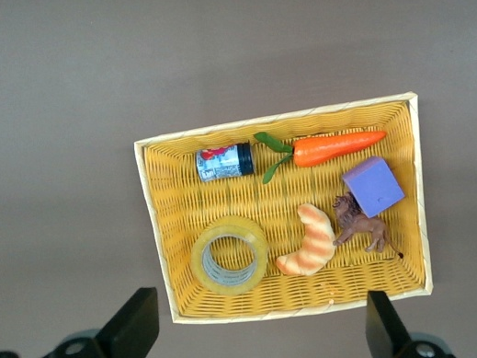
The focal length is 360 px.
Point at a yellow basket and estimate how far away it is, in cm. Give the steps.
Pixel: (186, 204)
Edges: (156, 237), (422, 193)
Apparent span = √((422 - 156)² + (237 - 193)²) = 270 px
Physical span ≈ 38.0 cm
Distance = focal length · physical span / apparent span = 360 · 38.0 / 270 = 50.7 cm
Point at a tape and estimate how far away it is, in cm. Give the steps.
Pixel: (224, 282)
Edges: (229, 215), (229, 294)
Apparent span = 294 - 215 = 79 px
Physical span ≈ 11.8 cm
Distance = focal length · physical span / apparent span = 360 · 11.8 / 79 = 53.8 cm
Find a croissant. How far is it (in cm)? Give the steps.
Pixel: (318, 248)
Edges: (297, 274), (323, 212)
Apparent span = √((323 - 297)² + (274 - 212)²) = 67 px
Physical span ≈ 10.5 cm
Distance = focal length · physical span / apparent span = 360 · 10.5 / 67 = 56.4 cm
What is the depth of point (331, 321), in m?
0.588
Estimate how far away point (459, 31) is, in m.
0.521
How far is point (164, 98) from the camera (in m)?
0.537
